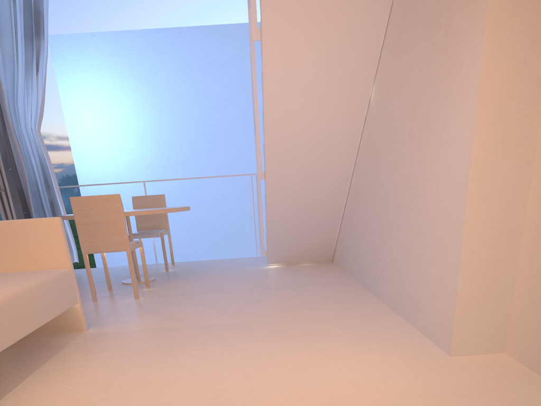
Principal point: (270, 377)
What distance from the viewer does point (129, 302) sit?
1783 millimetres

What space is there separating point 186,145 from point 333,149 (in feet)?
24.0

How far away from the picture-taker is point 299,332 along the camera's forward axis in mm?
1255

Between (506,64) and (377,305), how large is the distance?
2.51 feet

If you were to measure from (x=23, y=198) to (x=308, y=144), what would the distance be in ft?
5.78

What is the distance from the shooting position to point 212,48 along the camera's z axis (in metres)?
7.39

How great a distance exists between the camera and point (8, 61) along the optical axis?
2.26m

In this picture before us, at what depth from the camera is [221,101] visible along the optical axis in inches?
303

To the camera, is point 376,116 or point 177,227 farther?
point 177,227

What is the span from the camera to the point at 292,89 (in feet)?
4.68

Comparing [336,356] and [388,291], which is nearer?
[336,356]

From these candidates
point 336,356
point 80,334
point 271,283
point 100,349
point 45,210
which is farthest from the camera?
point 45,210

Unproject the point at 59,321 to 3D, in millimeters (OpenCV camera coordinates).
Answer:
(-671, -180, 1381)

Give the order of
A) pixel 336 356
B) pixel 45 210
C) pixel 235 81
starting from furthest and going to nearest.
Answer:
pixel 235 81
pixel 45 210
pixel 336 356

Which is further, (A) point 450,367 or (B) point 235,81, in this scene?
(B) point 235,81

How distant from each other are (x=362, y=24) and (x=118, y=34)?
321 inches

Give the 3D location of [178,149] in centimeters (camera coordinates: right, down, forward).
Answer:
(-169, -417, 796)

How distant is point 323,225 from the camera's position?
2.12 m

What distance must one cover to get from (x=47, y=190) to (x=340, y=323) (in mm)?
2107

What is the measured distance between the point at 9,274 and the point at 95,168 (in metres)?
8.10

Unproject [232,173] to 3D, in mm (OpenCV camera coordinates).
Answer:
(-718, -3826, 8149)

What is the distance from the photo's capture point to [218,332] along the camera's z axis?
130cm

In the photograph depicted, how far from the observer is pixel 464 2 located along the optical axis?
2.72 ft
